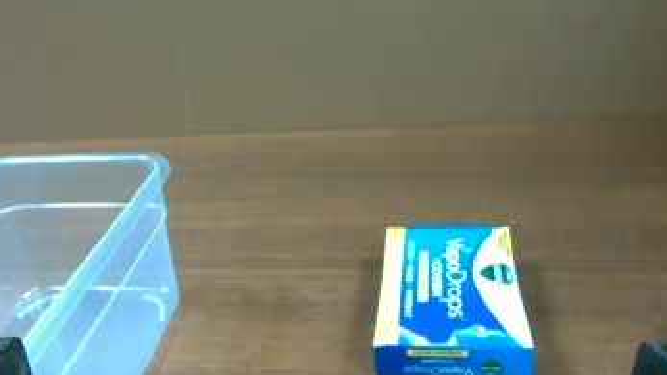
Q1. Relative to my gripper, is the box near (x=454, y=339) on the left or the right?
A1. right

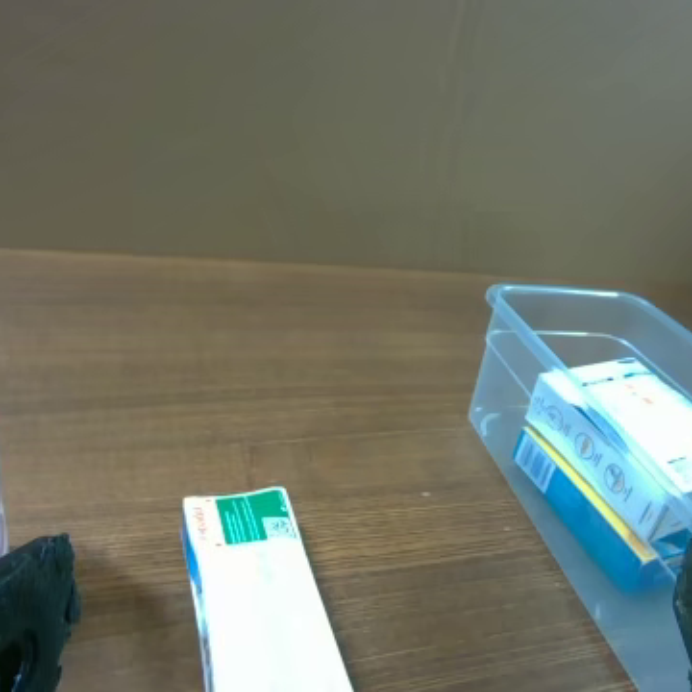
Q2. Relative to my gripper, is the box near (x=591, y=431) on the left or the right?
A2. right

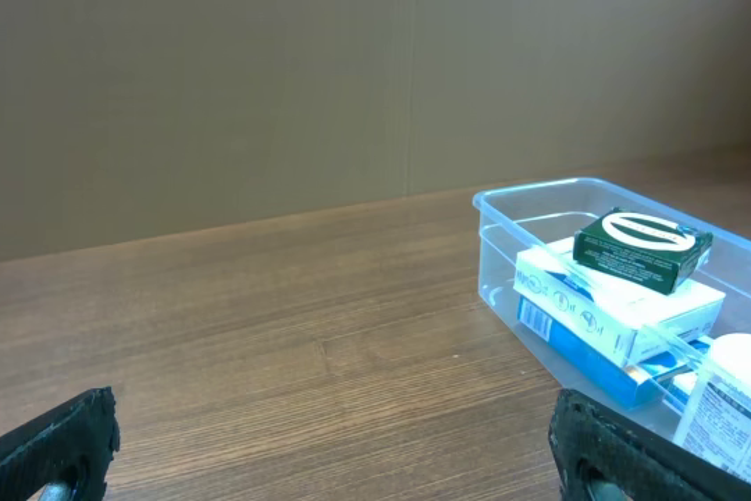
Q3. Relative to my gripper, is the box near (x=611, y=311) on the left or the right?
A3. right

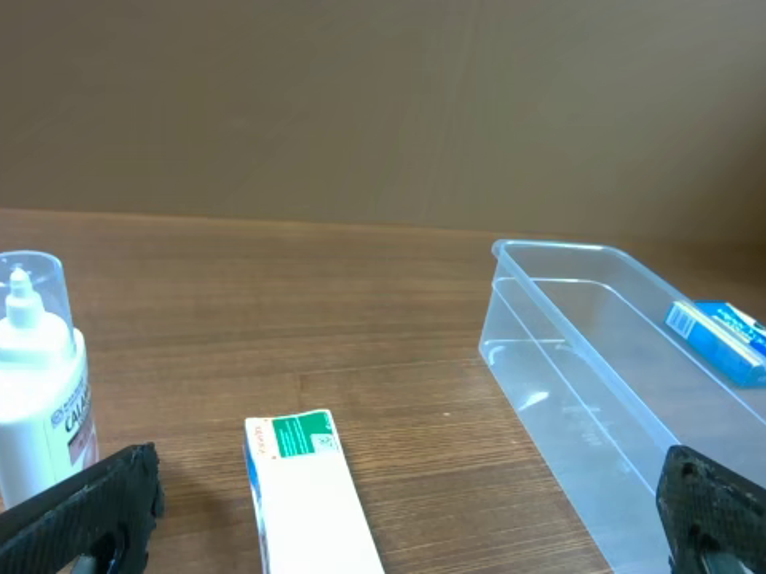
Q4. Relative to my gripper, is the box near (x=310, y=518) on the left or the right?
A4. left

